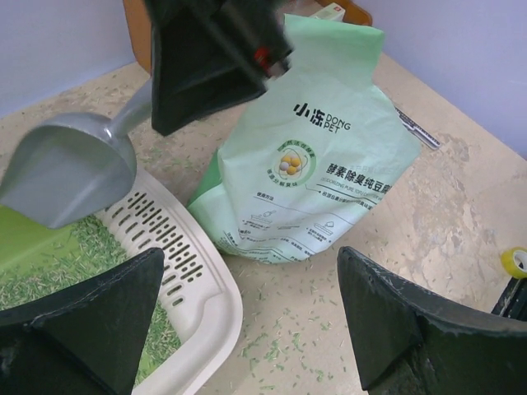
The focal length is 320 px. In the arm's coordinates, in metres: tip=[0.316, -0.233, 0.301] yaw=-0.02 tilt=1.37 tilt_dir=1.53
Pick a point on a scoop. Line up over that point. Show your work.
Scoop: pixel (70, 169)
Going straight down, the gripper lands at: (231, 325)
Gap right in the image ≈ -0.142 m
Gap up in the image ≈ 0.101 m
Image right, in the arm's axes = (cos(yaw), sin(yaw)) = (cos(-0.02), sin(-0.02)) = (1.000, -0.020)
Image up, in the arm's axes = (-sin(yaw), cos(yaw)) = (0.020, 1.000)
Move = gap right × image right + gap up × image up = -0.142 × (1.000, -0.020) + 0.101 × (0.020, 1.000) = (-0.140, 0.104) m
New position = tip + move = (0.316, -0.233) + (-0.140, 0.104) = (0.176, -0.129) m
Length of the move = √((-0.140)² + 0.104²) = 0.174 m
Lined up to begin with (within 0.02 m)? 0.174 ≥ 0.02, so no
